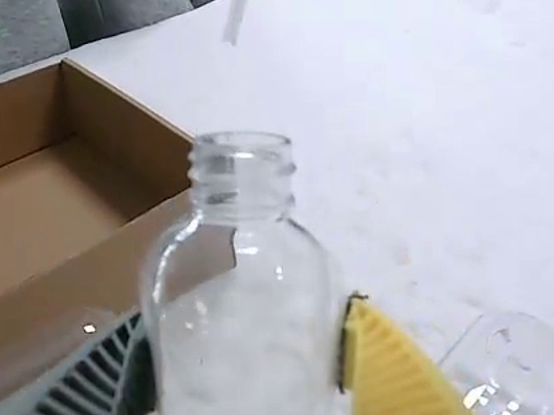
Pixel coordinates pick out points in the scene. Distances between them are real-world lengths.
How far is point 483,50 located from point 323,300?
1.510 feet

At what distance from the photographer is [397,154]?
0.405 m

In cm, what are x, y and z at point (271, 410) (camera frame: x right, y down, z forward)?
(-0.1, 4.0, 11.8)

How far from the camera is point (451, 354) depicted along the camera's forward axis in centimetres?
27.6

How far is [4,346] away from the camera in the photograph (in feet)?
0.785

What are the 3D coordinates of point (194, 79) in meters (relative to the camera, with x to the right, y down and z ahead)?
(-0.069, -0.106, 0.497)

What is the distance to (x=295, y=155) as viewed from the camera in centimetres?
40.1

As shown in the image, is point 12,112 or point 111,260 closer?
point 111,260

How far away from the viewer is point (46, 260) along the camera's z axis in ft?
1.076

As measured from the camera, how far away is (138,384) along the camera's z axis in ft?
0.359

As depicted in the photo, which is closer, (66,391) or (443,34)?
(66,391)

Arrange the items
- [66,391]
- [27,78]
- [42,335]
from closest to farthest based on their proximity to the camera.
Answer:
[66,391]
[42,335]
[27,78]

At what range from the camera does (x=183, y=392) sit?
117mm

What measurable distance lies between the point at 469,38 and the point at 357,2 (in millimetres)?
126

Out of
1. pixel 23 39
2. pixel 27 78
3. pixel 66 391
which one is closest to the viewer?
pixel 66 391

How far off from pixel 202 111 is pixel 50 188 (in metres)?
0.132

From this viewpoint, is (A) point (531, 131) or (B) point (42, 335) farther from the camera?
(A) point (531, 131)

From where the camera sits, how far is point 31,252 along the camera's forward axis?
1.095ft

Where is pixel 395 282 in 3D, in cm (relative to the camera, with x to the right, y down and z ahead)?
(5.9, 3.8, 31.1)

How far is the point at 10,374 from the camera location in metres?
0.246

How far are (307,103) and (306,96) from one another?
0.010m

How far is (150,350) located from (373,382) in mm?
44

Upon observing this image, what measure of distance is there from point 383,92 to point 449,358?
0.250 m
